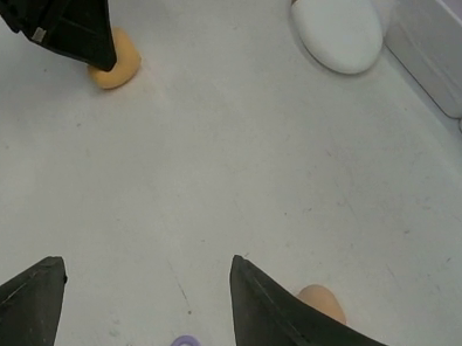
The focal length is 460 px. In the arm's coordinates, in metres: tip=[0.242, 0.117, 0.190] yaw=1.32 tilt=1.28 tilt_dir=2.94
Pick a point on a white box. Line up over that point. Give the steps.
White box: at (447, 26)
Where the gripper would land: (195, 340)
Offset right in the picture ≈ 0.172 m
Offset up in the picture ≈ 0.187 m
Picture right, in the arm's axes = (cos(yaw), sin(yaw)) = (cos(1.32), sin(1.32)) = (0.248, 0.969)
Picture up, in the arm's axes = (-sin(yaw), cos(yaw)) = (-0.969, 0.248)
Move = offset right × picture right + offset up × picture up = 0.172 × (0.248, 0.969) + 0.187 × (-0.969, 0.248) = (-0.139, 0.213) m
Target = tip + move = (0.242, 0.117) + (-0.139, 0.213) = (0.103, 0.330) m
Length of the move = √((-0.139)² + 0.213²) = 0.254 m
Lined up to begin with (within 0.02 m)? 0.254 ≥ 0.02, so no
